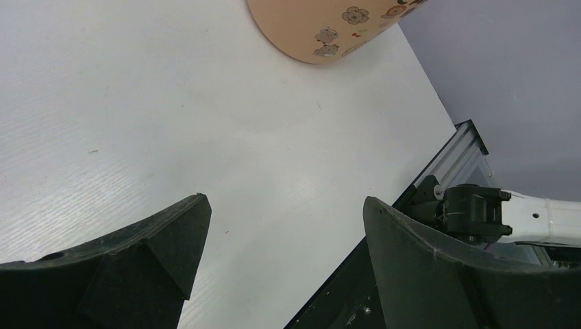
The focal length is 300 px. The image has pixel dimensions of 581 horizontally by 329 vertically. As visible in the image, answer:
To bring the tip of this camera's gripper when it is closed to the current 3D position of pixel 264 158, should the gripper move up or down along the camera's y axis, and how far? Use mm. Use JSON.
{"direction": "up", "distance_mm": 29}

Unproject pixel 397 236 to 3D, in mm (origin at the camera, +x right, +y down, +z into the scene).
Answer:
(34, 23, 97)

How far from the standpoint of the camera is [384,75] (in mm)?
564

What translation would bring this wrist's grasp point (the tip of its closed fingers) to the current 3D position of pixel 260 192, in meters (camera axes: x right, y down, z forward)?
(-0.041, 0.017, 0.247)

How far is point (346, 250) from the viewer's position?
44.9 centimetres

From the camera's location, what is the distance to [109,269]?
0.071 meters

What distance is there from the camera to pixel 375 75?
0.552m

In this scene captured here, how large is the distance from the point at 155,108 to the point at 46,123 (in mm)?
104

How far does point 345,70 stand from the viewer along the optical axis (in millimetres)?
516

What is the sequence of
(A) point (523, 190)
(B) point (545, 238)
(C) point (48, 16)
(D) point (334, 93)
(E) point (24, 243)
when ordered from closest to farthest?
(E) point (24, 243) → (C) point (48, 16) → (B) point (545, 238) → (D) point (334, 93) → (A) point (523, 190)

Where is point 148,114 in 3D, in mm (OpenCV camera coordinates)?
(-170, -62, 344)

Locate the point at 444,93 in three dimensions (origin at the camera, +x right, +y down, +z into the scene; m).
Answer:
(0.352, -0.175, 0.694)

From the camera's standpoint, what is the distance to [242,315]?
0.357 metres

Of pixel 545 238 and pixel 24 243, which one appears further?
pixel 545 238

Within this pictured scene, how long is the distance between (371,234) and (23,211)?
1.051 ft

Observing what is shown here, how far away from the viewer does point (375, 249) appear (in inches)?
4.90

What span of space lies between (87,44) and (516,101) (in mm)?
747

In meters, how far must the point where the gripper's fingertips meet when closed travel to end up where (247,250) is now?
0.247

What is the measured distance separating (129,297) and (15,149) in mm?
302

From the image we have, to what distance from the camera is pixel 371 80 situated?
0.544 meters

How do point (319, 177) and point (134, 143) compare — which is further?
point (319, 177)

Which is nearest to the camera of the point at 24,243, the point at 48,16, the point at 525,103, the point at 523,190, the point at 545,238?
the point at 24,243

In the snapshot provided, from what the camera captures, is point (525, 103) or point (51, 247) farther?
point (525, 103)

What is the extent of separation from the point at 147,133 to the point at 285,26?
223mm

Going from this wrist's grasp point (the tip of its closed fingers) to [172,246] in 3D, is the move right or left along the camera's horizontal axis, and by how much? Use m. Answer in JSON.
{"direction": "left", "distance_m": 0.039}

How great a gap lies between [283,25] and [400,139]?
0.298 metres

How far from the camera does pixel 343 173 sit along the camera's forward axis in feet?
1.553
